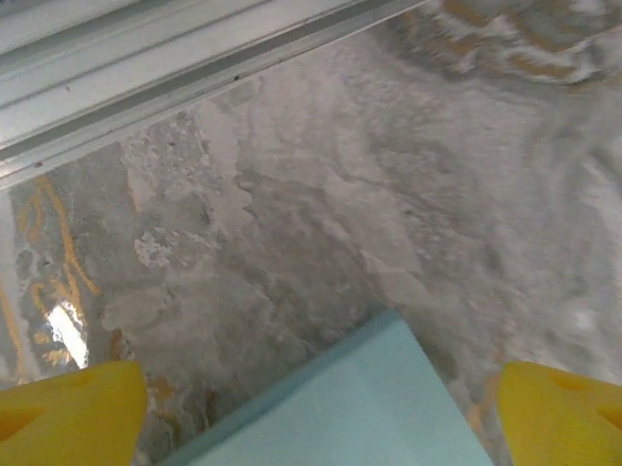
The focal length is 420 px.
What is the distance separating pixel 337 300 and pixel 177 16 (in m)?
0.081

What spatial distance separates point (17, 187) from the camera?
3.84 inches

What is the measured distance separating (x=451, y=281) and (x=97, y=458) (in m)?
0.089

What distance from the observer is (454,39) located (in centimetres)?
10.6

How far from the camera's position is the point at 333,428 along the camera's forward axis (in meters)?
0.101

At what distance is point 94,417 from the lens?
7.6cm

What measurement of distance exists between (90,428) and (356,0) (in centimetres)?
11.0

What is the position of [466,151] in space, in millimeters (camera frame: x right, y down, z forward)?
(41, -21, 109)

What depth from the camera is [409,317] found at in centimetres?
11.0

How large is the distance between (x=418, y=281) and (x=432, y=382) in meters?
0.026

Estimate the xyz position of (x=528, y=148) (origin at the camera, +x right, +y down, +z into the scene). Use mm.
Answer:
(58, -23, 110)

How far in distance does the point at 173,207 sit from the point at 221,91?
30 mm

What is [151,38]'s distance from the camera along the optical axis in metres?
0.100

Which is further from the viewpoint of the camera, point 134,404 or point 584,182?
point 584,182

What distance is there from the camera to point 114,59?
100mm

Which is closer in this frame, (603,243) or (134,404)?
(134,404)

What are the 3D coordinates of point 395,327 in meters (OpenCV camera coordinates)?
(0.021, 0.023, 0.102)

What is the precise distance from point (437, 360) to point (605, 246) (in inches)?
2.26

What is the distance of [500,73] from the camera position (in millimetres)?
108

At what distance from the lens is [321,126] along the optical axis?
104 millimetres
